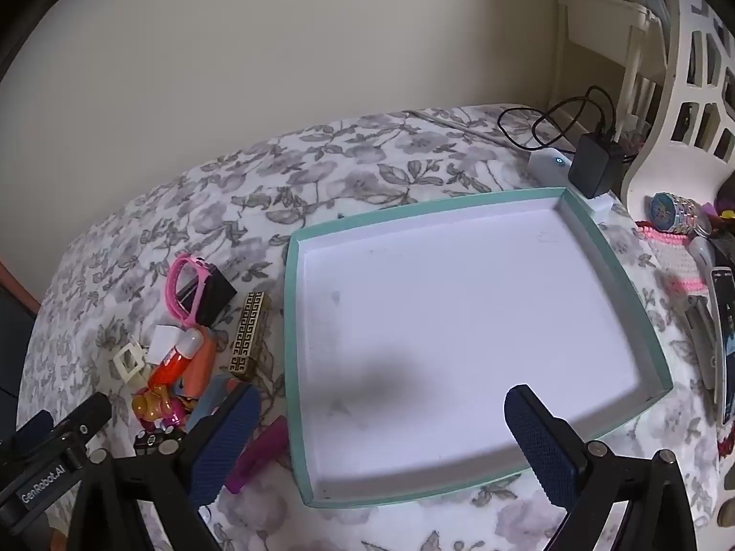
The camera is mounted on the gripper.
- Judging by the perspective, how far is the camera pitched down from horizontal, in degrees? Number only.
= 54
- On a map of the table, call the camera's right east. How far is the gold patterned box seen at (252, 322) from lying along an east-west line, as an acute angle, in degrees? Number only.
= 86
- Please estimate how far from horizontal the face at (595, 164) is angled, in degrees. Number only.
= 88
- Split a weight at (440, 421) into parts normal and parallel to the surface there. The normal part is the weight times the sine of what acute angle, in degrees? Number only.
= 90
